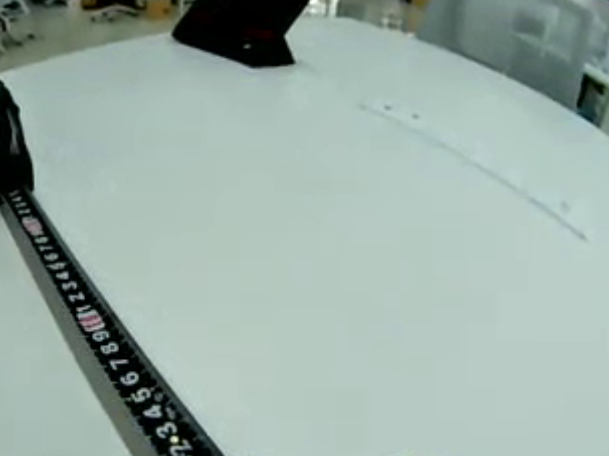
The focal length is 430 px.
is the point at (x=230, y=69) closer than 30 in to the camera
=> yes
Which one is more in the foreground, the point at (x=27, y=11) or the point at (x=270, y=310)?
=> the point at (x=270, y=310)
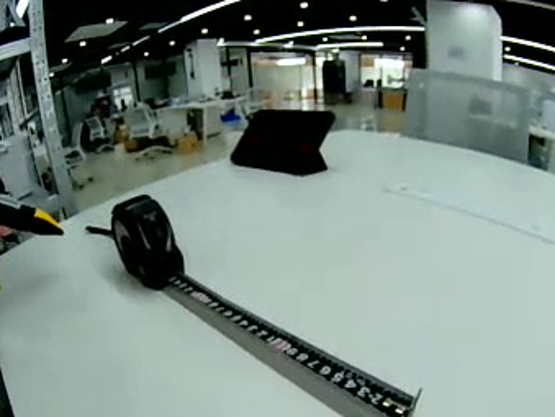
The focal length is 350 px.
is the point at (x=102, y=345) closer than 4 in to the camera
=> no
Which one is more in the foreground, the point at (x=126, y=372) or the point at (x=467, y=414)?
=> the point at (x=467, y=414)
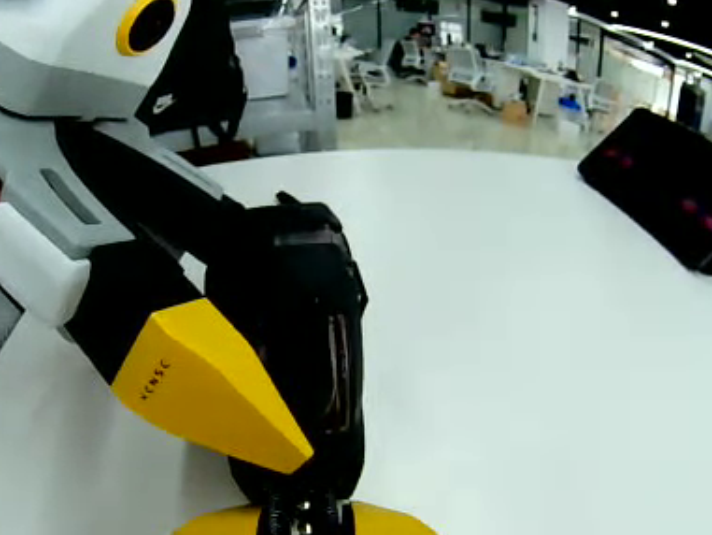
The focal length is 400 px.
is the point at (x=617, y=259) closer than 9 in to the camera
=> no
Which one is more in the foreground, the point at (x=509, y=345) or the point at (x=275, y=79)?
=> the point at (x=509, y=345)
